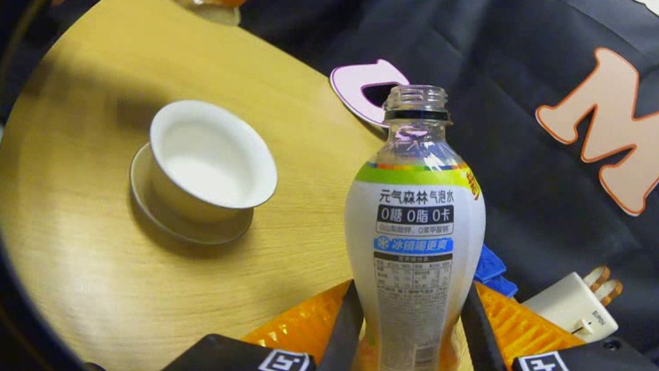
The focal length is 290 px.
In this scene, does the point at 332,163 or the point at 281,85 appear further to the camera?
the point at 281,85

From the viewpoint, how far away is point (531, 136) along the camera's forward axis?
0.58 m

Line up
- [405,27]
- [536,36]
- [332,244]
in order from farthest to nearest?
1. [405,27]
2. [536,36]
3. [332,244]

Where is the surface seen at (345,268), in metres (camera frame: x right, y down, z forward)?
(0.013, 0.105, 0.308)

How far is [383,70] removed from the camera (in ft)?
2.80

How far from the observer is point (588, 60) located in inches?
17.43

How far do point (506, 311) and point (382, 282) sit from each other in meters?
0.07

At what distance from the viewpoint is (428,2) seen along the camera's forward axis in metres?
0.79

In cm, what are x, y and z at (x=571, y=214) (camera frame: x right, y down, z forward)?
(56.6, 9.6, 49.5)

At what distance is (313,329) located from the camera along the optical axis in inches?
4.67

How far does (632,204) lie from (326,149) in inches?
28.18

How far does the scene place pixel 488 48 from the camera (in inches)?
27.02

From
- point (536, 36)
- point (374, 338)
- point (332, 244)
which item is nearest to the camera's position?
point (374, 338)

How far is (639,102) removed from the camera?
1.105 feet

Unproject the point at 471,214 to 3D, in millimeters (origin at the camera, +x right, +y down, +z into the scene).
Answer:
(59, 15, 109)

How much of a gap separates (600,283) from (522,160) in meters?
0.41

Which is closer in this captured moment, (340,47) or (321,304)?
(321,304)

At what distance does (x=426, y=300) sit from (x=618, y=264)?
2.303ft

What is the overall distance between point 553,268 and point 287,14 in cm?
113.5

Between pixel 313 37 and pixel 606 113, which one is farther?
pixel 313 37

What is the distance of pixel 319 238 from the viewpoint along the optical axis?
0.32m

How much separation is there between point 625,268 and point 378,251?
739mm

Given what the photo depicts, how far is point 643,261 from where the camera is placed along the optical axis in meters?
0.34
